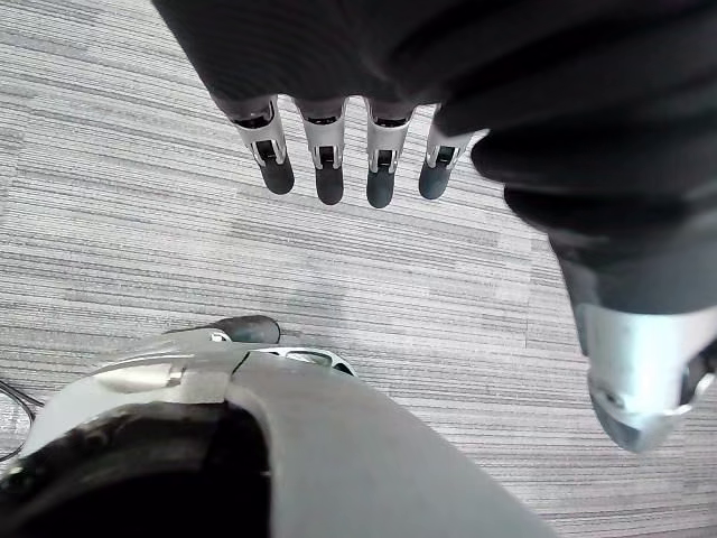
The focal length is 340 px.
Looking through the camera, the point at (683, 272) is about 6 cm away.
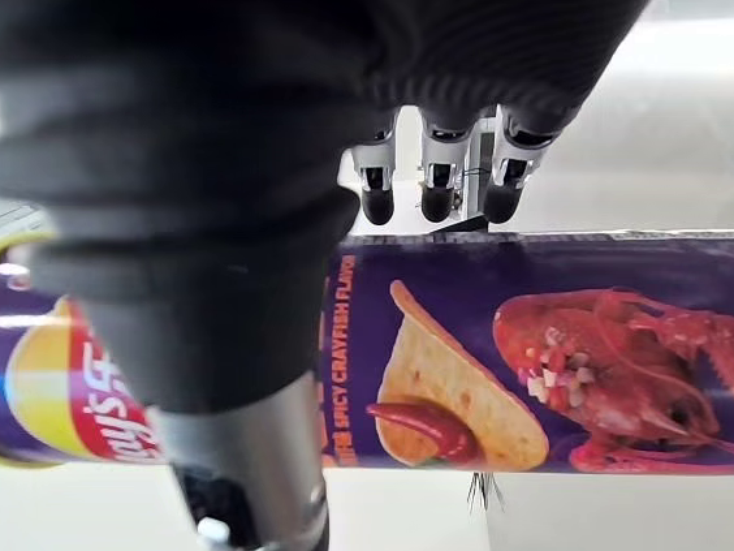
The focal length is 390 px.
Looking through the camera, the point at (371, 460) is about 9 cm away.
